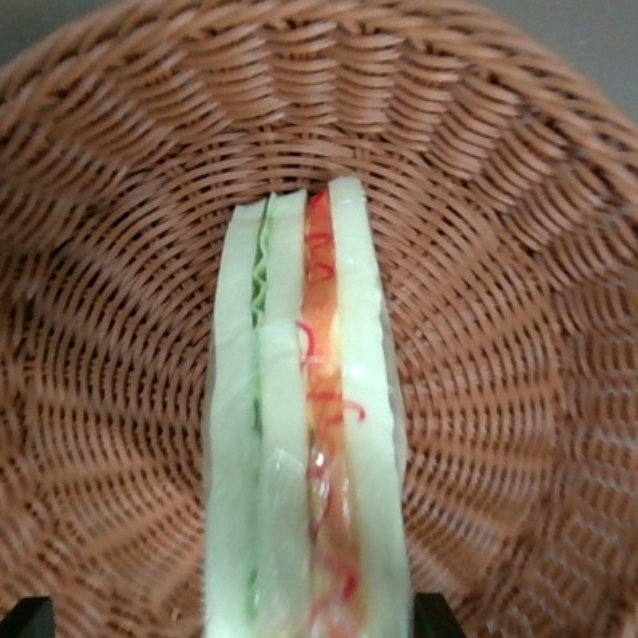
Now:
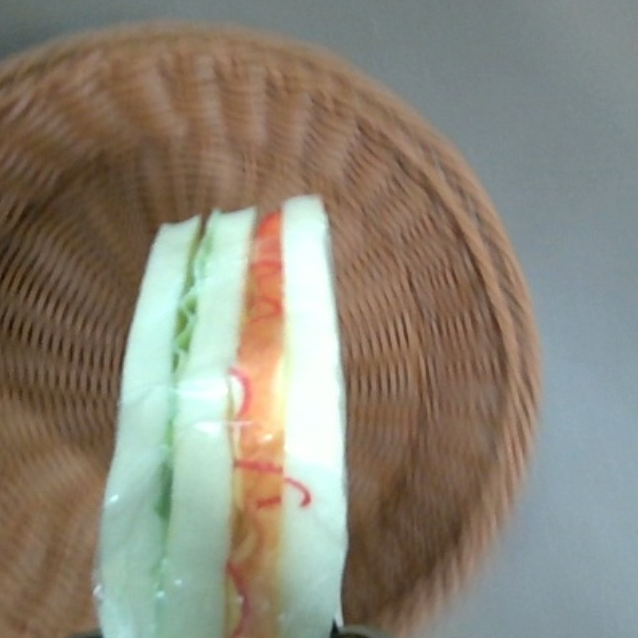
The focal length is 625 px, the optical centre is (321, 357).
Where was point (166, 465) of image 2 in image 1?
moved
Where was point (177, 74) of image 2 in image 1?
[284, 52]
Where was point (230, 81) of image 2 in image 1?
[350, 60]
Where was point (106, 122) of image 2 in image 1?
[190, 113]
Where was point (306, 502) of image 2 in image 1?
moved
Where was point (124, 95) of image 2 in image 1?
[215, 79]
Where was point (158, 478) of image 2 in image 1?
moved
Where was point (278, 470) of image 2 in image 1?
moved
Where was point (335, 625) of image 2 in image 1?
on the gripper
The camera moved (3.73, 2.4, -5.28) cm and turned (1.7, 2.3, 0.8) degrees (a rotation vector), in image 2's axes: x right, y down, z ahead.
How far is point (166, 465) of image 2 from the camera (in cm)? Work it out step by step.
Match in image 1: it moved, so can't triangulate
Estimated depth ~ 11.9 cm
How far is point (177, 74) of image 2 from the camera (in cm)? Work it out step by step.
Match in image 1: (284, 52)
Lens distortion: small
Without the rotation = (284, 52) rotated by (-1.7, -2.3, -0.8) degrees = (255, 74)
Disparity in x = 255 - 177 = 78 px
Pixels from centre = 255 - 321 = -66 px
Depth = (focal length * move right - pixels from centre * move ahead) / disparity = (625 * 3.73 - (-66) * (-5.28)) / 78 = (2331.25 - 348.48) / 78 = 1982.77 / 78 = 25.4 cm
